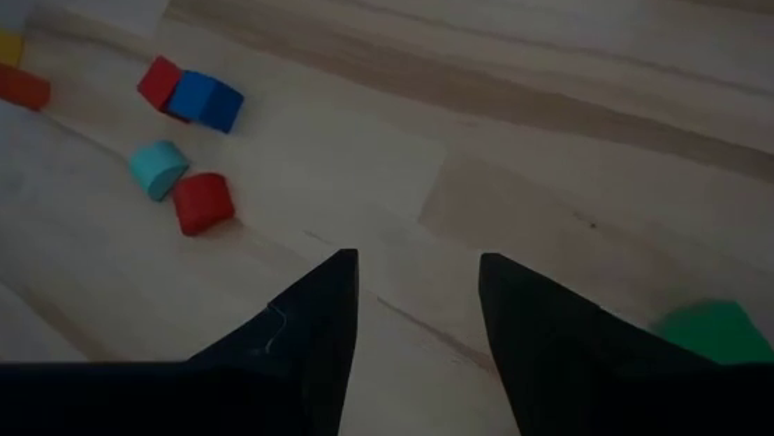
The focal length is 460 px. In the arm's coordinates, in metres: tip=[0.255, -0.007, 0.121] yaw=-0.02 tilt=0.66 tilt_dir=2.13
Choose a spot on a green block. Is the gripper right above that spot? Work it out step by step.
Green block: at (710, 327)
Spot straight below the gripper: (507, 270)
Error right in the picture ≈ 0.079 m
Error up in the picture ≈ -0.022 m
Picture right, in the arm's axes = (cos(yaw), sin(yaw)) = (cos(-0.02), sin(-0.02)) = (1.000, -0.020)
Picture up, in the arm's axes = (-sin(yaw), cos(yaw)) = (0.020, 1.000)
Move = error right × picture right + error up × picture up = 0.079 × (1.000, -0.020) + (-0.022) × (0.020, 1.000) = (0.079, -0.024) m
Goal = tip + move = (0.255, -0.007) + (0.079, -0.024) = (0.334, -0.031) m
Length of the move = √(0.079² + (-0.024)²) = 0.083 m
Lined up (within 0.02 m)? 0.083 ≥ 0.02, so no
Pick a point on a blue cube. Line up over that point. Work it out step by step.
Blue cube: at (204, 102)
Spot straight below the gripper: (507, 270)
Error right in the picture ≈ -0.179 m
Error up in the picture ≈ 0.106 m
Picture right, in the arm's axes = (cos(yaw), sin(yaw)) = (cos(-0.02), sin(-0.02)) = (1.000, -0.020)
Picture up, in the arm's axes = (-sin(yaw), cos(yaw)) = (0.020, 1.000)
Move = error right × picture right + error up × picture up = -0.179 × (1.000, -0.020) + 0.106 × (0.020, 1.000) = (-0.177, 0.110) m
Goal = tip + move = (0.255, -0.007) + (-0.177, 0.110) = (0.078, 0.103) m
Length of the move = √((-0.177)² + 0.110²) = 0.208 m
Already lined up (within 0.02 m)? 0.208 ≥ 0.02, so no
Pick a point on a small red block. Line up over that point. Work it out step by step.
Small red block: at (161, 80)
Spot straight below the gripper: (507, 270)
Error right in the picture ≈ -0.218 m
Error up in the picture ≈ 0.128 m
Picture right, in the arm's axes = (cos(yaw), sin(yaw)) = (cos(-0.02), sin(-0.02)) = (1.000, -0.020)
Picture up, in the arm's axes = (-sin(yaw), cos(yaw)) = (0.020, 1.000)
Move = error right × picture right + error up × picture up = -0.218 × (1.000, -0.020) + 0.128 × (0.020, 1.000) = (-0.215, 0.132) m
Goal = tip + move = (0.255, -0.007) + (-0.215, 0.132) = (0.040, 0.125) m
Length of the move = √((-0.215)² + 0.132²) = 0.252 m
Already lined up (within 0.02 m)? 0.252 ≥ 0.02, so no
